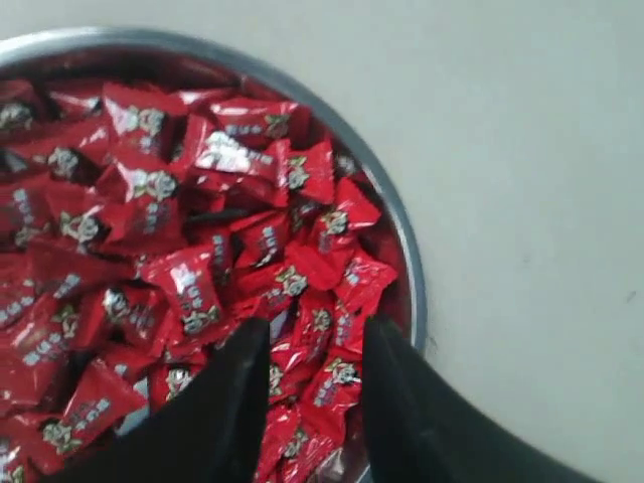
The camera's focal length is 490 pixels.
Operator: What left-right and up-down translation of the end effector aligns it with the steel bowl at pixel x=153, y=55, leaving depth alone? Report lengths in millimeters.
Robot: Left by 63 mm, up by 64 mm
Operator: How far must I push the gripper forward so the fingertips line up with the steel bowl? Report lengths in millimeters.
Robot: 103 mm
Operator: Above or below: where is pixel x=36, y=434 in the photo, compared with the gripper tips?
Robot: Below
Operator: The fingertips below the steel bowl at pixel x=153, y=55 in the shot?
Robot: Yes
